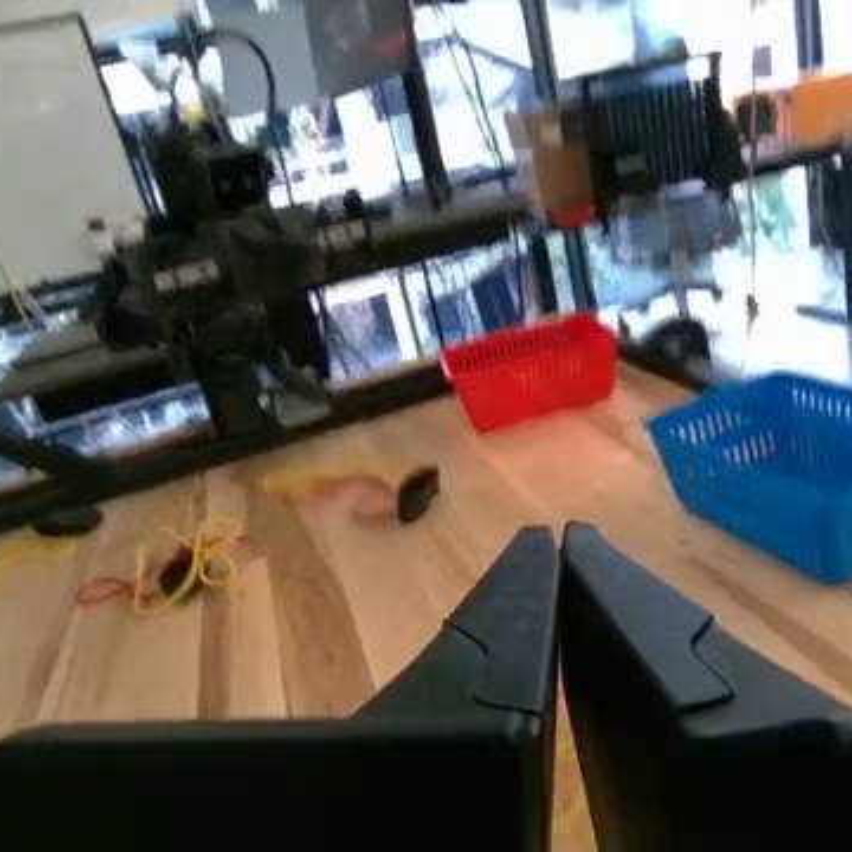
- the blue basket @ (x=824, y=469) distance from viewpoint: 18.5 inches
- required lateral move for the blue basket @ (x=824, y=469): right
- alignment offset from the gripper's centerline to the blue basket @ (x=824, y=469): 7.6 inches right, then 5.2 inches down
